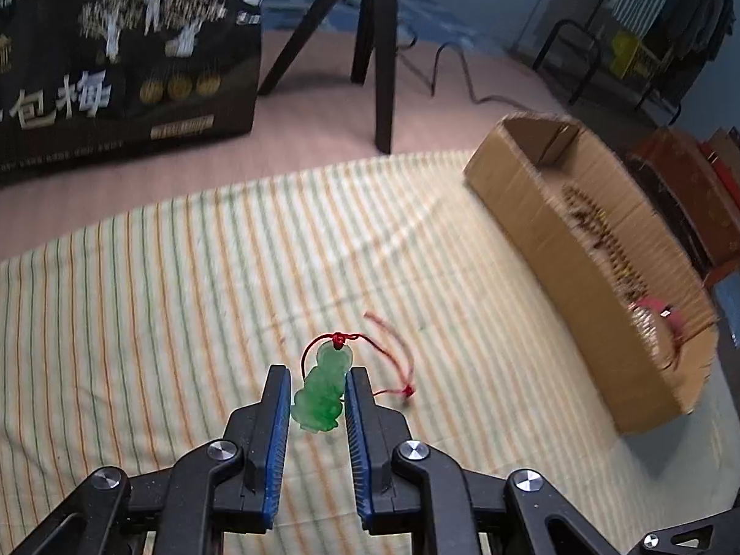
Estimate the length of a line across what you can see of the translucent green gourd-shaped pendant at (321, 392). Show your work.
Actual size ~ 2.8 cm
Endpoints: (310, 430), (335, 348)
Apparent size = sqrt((335 - 310)**2 + (430 - 348)**2) = 86 px
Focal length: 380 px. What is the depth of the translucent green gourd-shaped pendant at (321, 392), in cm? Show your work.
Distance from the camera = focal length * actual size / apparent size = 380 * 2.8 / 86 = 12.4 cm
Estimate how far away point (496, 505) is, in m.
0.07
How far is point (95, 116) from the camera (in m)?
0.21
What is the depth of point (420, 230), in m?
0.25
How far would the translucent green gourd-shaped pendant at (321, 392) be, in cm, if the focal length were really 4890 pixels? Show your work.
Distance from the camera = focal length * actual size / apparent size = 4890 * 2.8 / 86 = 159.2 cm
